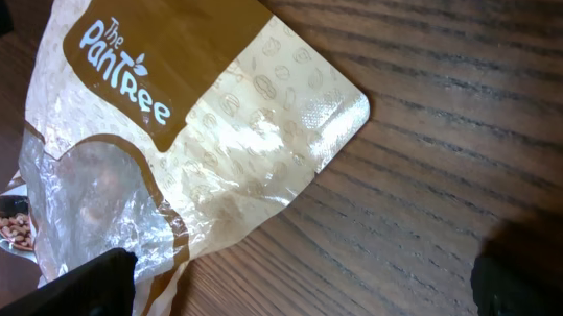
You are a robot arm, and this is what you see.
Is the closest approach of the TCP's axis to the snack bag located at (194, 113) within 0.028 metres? no
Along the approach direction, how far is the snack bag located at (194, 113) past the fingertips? 36 millimetres
